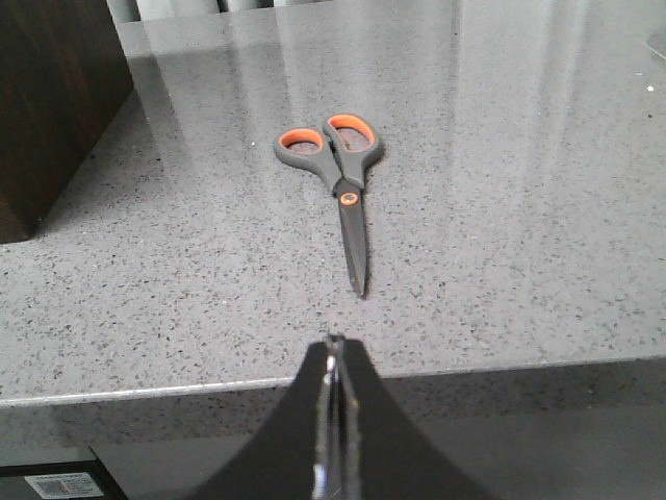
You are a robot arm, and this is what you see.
In this image, the depth of the spot at pixel (172, 383) is roughly 23.5 cm.
Weighing the scissors at (348, 189) against the spot at pixel (274, 275) for camera distance, the nearer is the spot at pixel (274, 275).
As the crow flies, the spot at pixel (335, 302) to the scissors at (348, 189) is 9.7 cm.
The depth of the spot at pixel (196, 98) is 50.0 cm.
The spot at pixel (335, 302) is at a depth of 26.6 cm.
